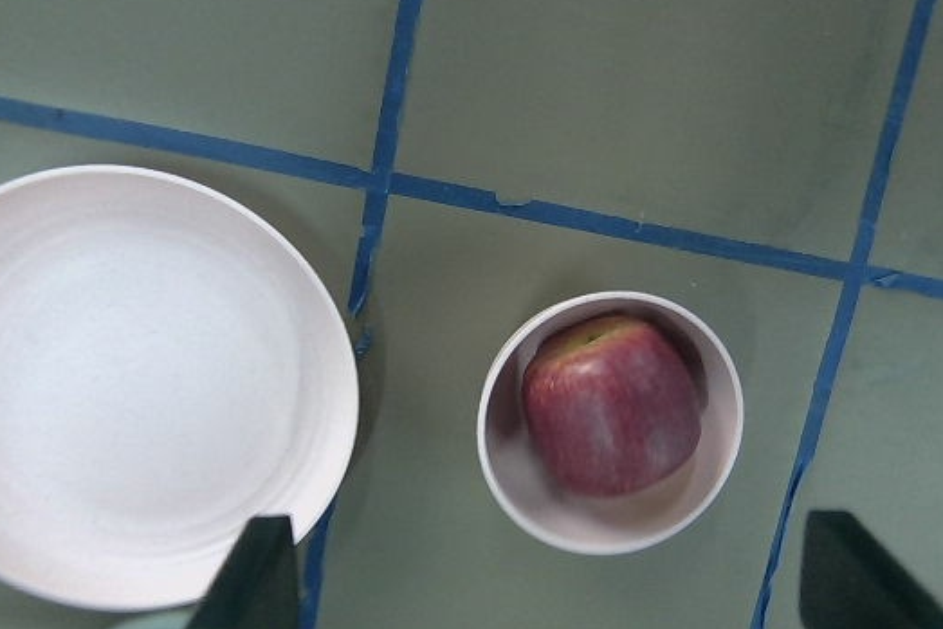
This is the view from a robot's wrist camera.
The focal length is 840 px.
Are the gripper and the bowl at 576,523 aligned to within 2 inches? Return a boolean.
false
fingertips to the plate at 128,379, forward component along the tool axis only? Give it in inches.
around 8.3 inches
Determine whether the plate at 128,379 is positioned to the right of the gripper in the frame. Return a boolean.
false
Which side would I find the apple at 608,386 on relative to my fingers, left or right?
right
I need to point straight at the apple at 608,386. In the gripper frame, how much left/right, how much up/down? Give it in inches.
right by 1.4 inches, down by 1.0 inches
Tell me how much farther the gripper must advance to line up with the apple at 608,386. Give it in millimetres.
around 191 millimetres
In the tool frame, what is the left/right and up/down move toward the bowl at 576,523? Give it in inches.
right by 1.0 inches, down by 3.8 inches
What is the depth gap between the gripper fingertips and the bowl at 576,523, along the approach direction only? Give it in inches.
around 8.4 inches
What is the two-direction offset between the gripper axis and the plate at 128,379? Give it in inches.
left by 6.9 inches, down by 1.1 inches
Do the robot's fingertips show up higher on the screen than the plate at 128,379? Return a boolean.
false
